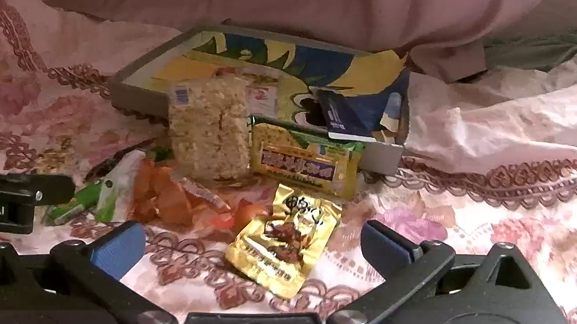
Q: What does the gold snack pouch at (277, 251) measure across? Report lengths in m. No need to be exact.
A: 0.06 m.
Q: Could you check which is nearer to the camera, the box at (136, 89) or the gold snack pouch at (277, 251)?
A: The gold snack pouch.
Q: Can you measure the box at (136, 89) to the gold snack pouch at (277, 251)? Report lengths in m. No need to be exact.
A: 0.25 m.
